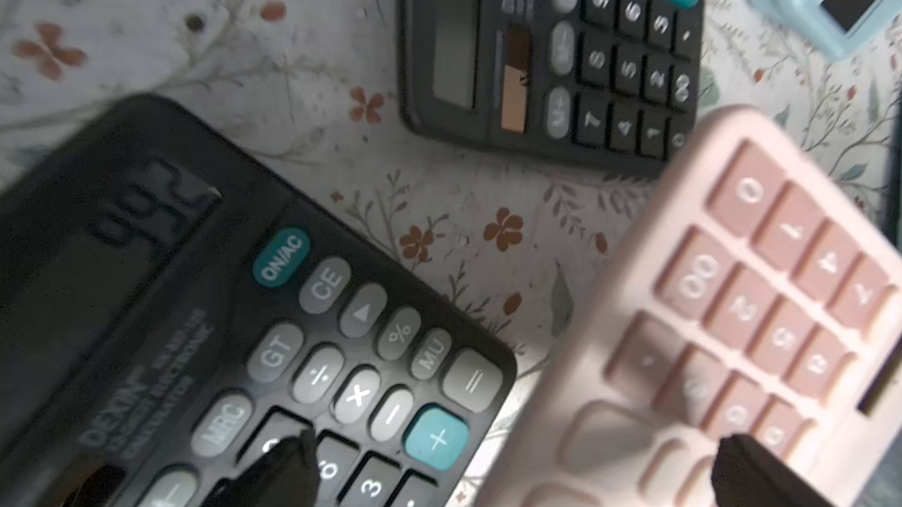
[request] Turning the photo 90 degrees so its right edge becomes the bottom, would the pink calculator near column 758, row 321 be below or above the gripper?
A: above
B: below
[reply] B
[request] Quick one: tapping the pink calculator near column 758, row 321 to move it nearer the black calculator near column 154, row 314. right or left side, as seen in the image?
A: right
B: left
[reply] A
